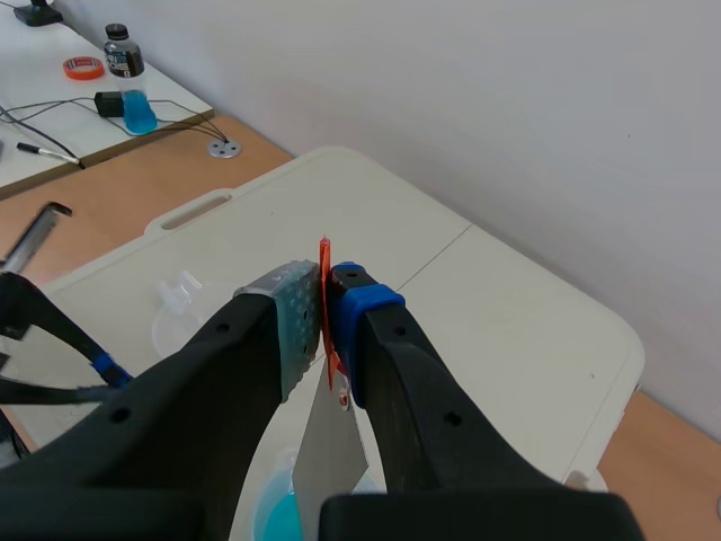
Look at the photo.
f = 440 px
The 3D distance between point 187,144 and the bottle located at 130,85 comes to 16.5 cm.
Going straight from point 592,21 to point 215,345 covers 59.8 cm.
Point 592,21 lies at roughly 50.8 cm from the camera.
Looking through the camera, the bottle located at 130,85 is about 94.6 cm away.
Point 662,203 and point 215,345 differ in depth, and the closer of them is point 215,345.
In camera coordinates, point 308,47 has a depth of 82.0 cm.
Between point 123,43 and point 277,449, the lens is nearest to point 277,449.
